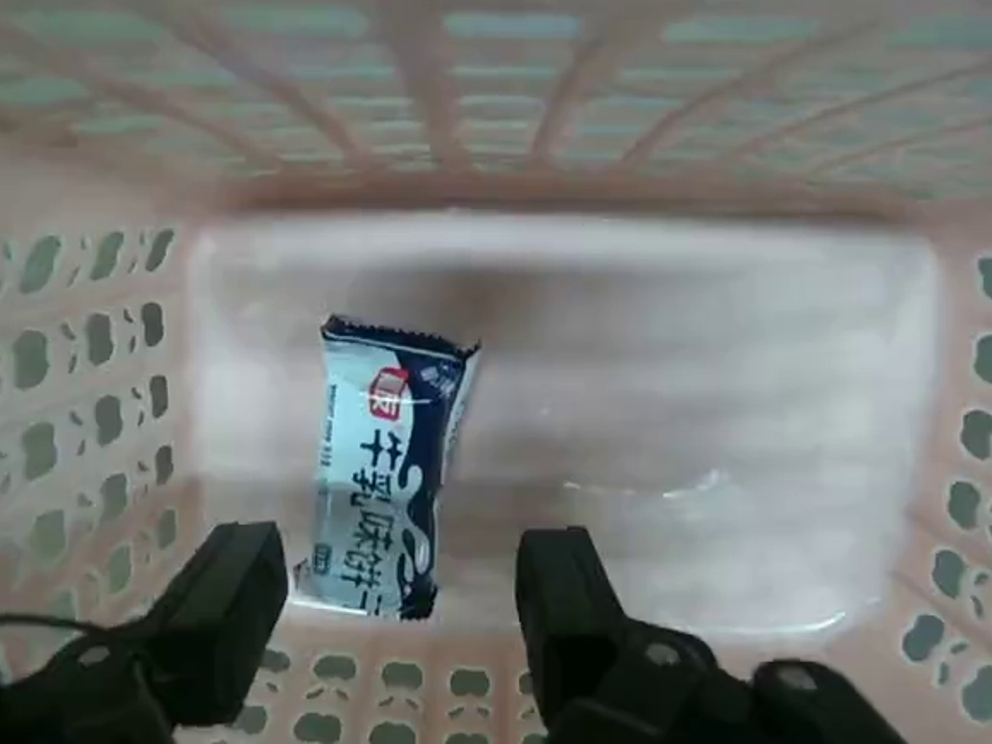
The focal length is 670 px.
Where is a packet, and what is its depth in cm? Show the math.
Position in the image: (388, 470)
Edge pixels: (352, 608), (401, 331)
Size in pixels = √((401 − 352)² + (608 − 331)²) = 281 px
Actual size ≈ 8.8 cm
Distance = focal length × actual size / size in pixels = 670 × 8.8 / 281 = 21.0 cm
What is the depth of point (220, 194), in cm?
19.3
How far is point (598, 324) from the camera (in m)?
0.209
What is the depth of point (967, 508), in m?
0.191
